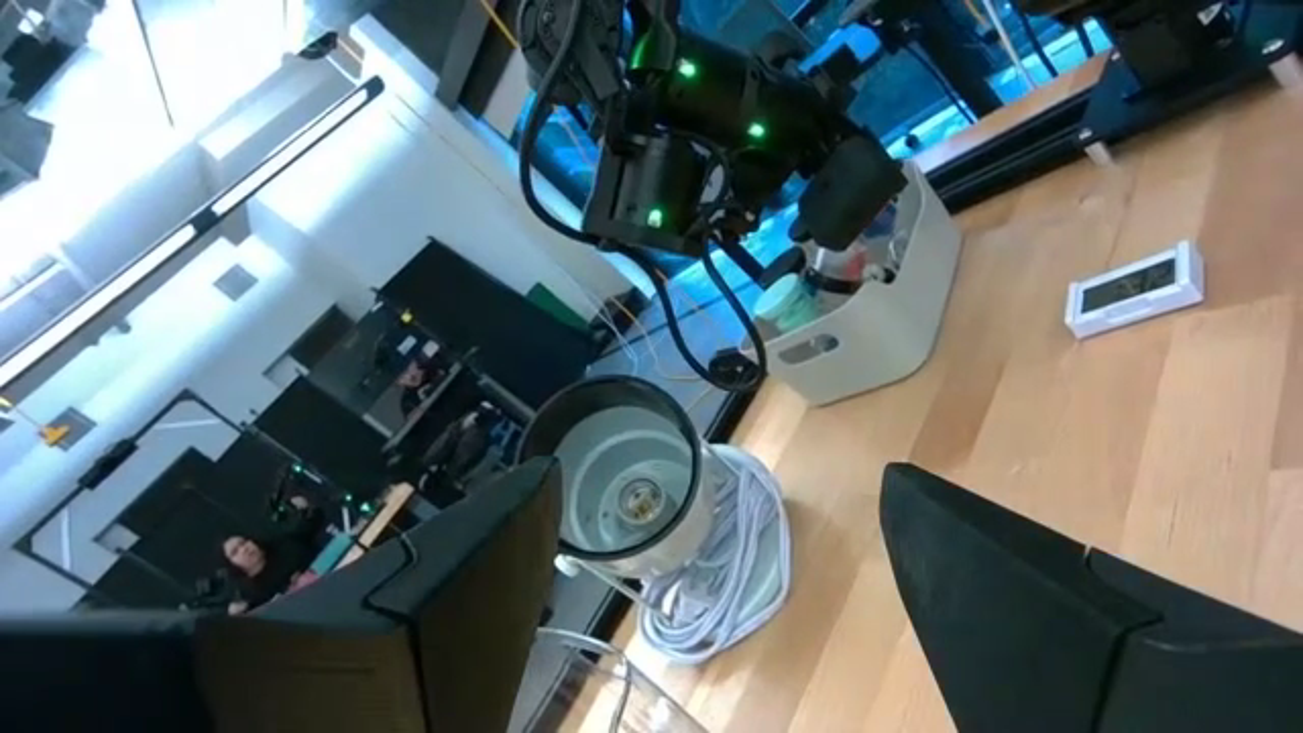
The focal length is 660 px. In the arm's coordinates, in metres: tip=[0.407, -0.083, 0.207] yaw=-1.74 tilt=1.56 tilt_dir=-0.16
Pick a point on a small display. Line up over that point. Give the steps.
Small display: at (1151, 277)
Going straight down, the gripper lands: below the picture
Offset right in the picture ≈ 0.176 m
Offset up in the picture ≈ 0.255 m
Picture right, in the arm's axes = (cos(yaw), sin(yaw)) = (cos(-1.74), sin(-1.74)) = (-0.168, -0.986)
Picture up, in the arm's axes = (-sin(yaw), cos(yaw)) = (0.986, -0.168)
Move = offset right × picture right + offset up × picture up = 0.176 × (-0.168, -0.986) + 0.255 × (0.986, -0.168) = (0.222, -0.216) m
Target = tip + move = (0.407, -0.083) + (0.222, -0.216) = (0.629, -0.299) m
Distance to move = √(0.222² + (-0.216)²) = 0.310 m
Already lined up (within 0.02 m)? 0.310 ≥ 0.02, so no
